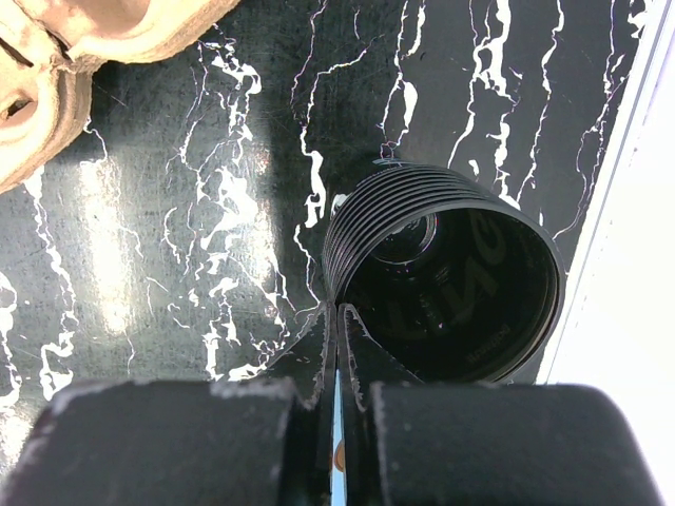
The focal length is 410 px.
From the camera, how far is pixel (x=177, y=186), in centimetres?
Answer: 26.9
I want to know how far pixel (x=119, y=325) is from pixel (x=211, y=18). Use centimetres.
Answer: 22.1
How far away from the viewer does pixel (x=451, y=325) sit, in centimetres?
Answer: 19.2
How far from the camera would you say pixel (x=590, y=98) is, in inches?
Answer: 10.9
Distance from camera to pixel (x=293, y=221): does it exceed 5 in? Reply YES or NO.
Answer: YES
